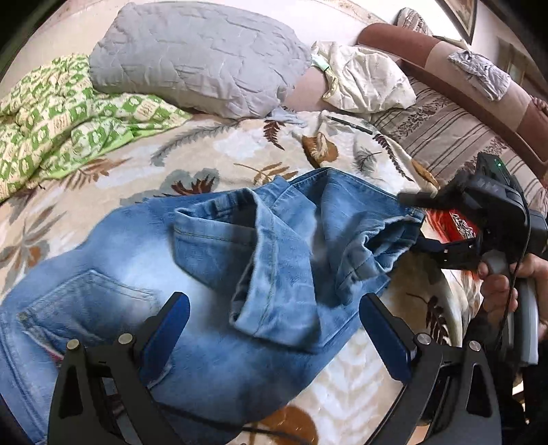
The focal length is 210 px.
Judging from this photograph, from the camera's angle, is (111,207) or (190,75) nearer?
(111,207)

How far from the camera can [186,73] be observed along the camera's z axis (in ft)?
1.00

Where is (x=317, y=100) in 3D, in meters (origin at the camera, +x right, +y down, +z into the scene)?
(0.148, -0.448, 0.582)

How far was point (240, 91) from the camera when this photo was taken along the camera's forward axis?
356mm

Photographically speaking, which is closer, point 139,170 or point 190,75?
point 139,170

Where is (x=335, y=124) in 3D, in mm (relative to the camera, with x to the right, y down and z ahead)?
(185, -326, 536)

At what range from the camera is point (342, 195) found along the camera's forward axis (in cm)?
22.0

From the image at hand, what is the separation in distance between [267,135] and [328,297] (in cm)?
35.1

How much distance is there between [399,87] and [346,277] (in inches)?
29.70

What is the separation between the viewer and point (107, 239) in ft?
0.47

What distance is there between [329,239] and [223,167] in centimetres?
19.7

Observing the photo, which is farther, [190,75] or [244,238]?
[190,75]

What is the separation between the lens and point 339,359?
155 millimetres

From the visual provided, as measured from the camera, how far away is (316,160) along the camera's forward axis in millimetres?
356

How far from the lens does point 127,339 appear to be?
0.06 metres

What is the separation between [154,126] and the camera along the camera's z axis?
0.34m

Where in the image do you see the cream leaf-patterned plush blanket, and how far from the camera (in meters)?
(212, 150), 0.327 meters

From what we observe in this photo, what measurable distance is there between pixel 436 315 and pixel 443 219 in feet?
0.72
